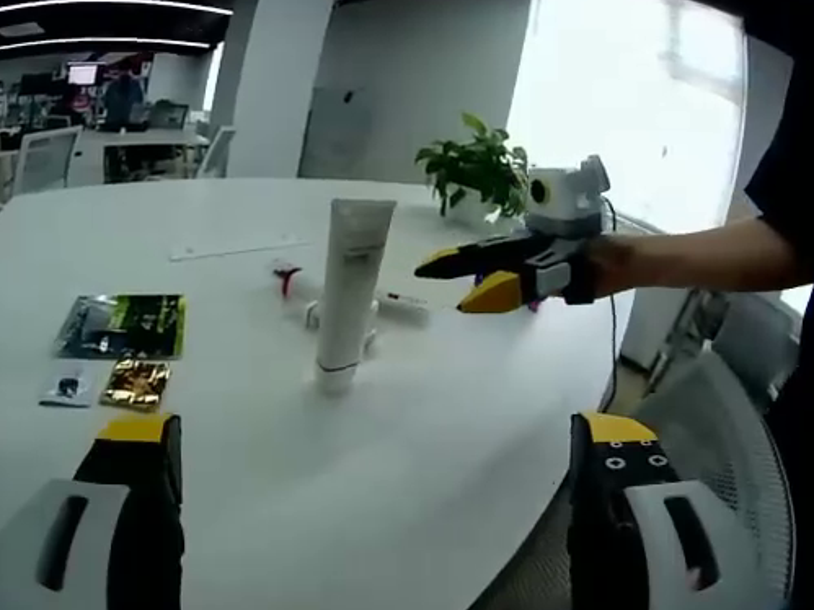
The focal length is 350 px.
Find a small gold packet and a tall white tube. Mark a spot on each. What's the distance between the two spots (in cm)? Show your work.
Small gold packet: at (137, 384), depth: about 24.9 cm
Tall white tube: at (359, 229), depth: about 25.9 cm
Gap across the image: about 25.1 cm
Depth gap = 25.9 - 24.9 = 1.0 cm
Distance = sqrt(gap across the image^2 + depth gap^2) = sqrt(25.1^2 + 1.0^2) = 25.1 cm
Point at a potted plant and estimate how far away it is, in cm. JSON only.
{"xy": [482, 173], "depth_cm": 98.5}
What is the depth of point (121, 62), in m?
3.99
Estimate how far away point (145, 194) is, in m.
0.76
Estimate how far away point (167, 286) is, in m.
0.41
